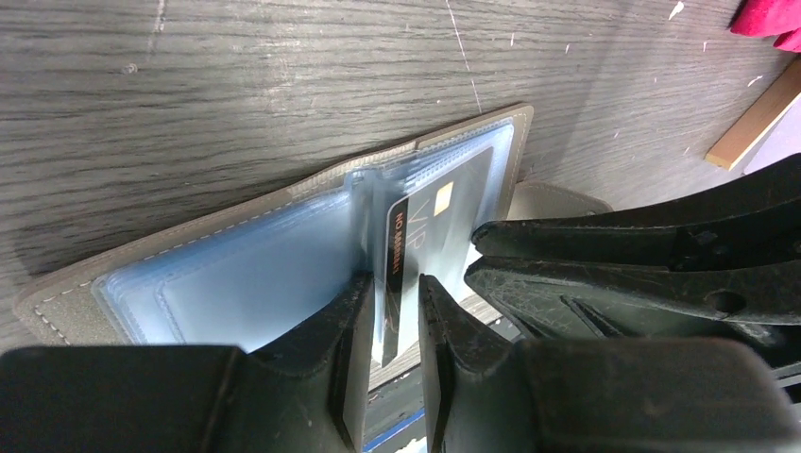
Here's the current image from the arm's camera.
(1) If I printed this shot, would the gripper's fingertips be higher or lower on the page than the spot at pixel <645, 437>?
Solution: higher
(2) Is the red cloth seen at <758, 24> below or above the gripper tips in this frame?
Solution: above
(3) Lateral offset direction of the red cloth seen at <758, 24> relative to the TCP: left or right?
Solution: right
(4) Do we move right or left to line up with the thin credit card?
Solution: right
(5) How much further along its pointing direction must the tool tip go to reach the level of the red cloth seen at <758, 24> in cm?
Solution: 15.5 centimetres
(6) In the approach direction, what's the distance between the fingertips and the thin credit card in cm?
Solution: 1.2 centimetres
